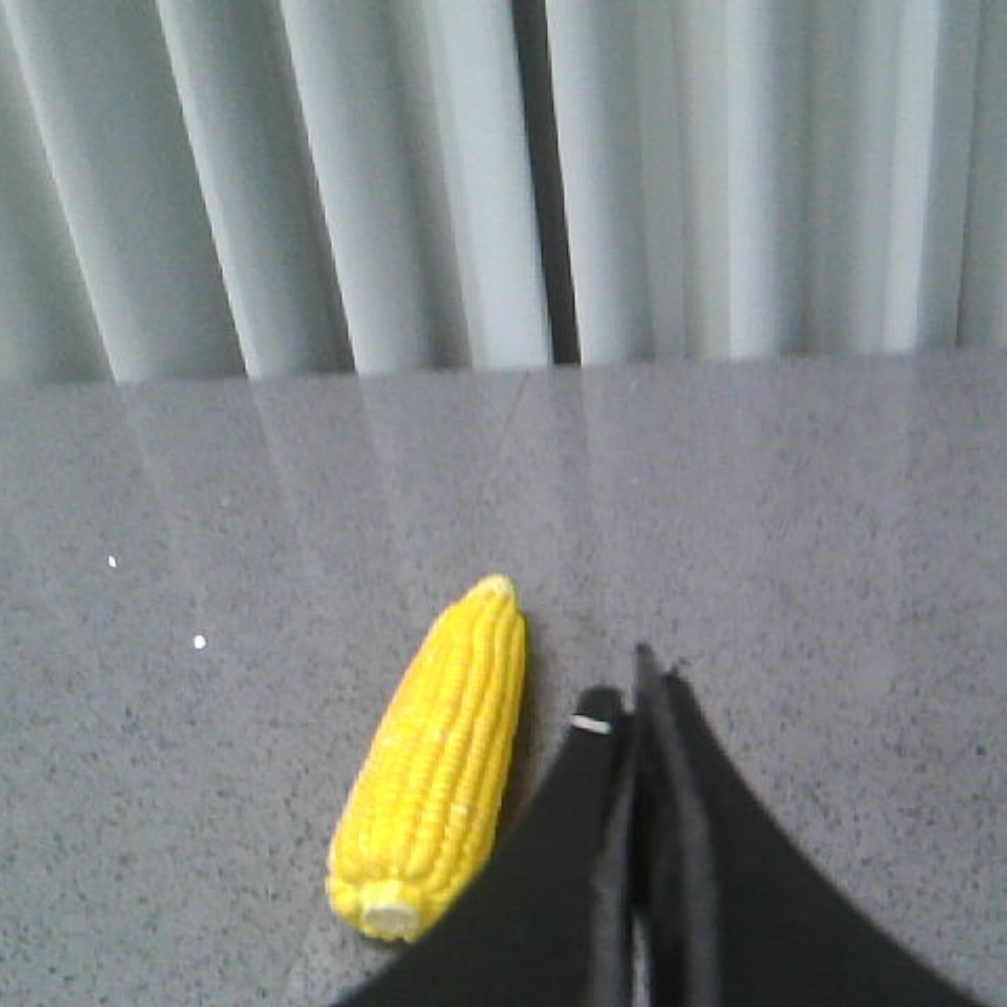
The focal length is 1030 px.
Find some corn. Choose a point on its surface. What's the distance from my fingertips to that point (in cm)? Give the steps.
Where the fingertips would meet: at (646, 762), depth ≈ 11.7 cm
Corn: at (414, 829), depth ≈ 32.6 cm
Forward = object depth - fingertip depth = 32.6 - 11.7 = 20.9 cm
Right of the fingertips ≈ -6.8 cm
Down from the fingertips ≈ 7.8 cm
Distance = √(forward² + right² + down²) = √(20.9² + (-6.8)² + 7.8²) = 23.3 cm
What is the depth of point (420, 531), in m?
0.58
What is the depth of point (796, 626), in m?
0.48
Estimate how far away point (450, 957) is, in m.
0.07
